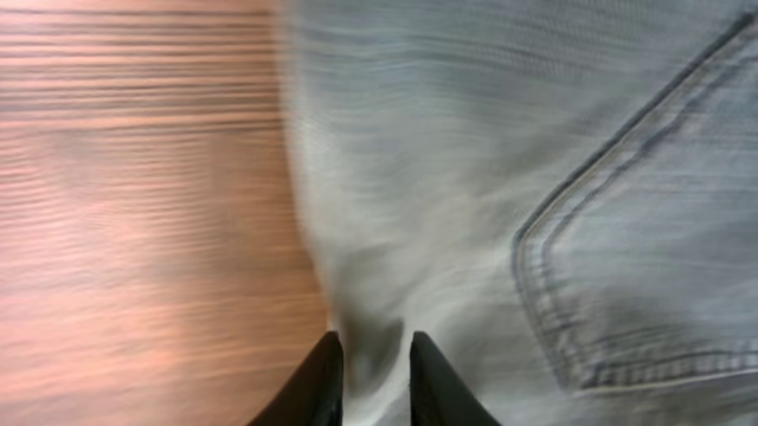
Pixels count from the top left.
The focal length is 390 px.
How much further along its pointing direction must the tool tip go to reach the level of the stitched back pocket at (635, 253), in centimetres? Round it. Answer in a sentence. For the fingertips to be even with the stitched back pocket at (635, 253), the arm must advance 6 cm.
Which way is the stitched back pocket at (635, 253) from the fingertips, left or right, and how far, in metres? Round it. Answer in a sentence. The TCP must translate sideways to align with the stitched back pocket at (635, 253), by 0.11 m to the right.
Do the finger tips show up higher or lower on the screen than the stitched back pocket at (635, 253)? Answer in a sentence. In the image, the finger tips appear lower than the stitched back pocket at (635, 253).
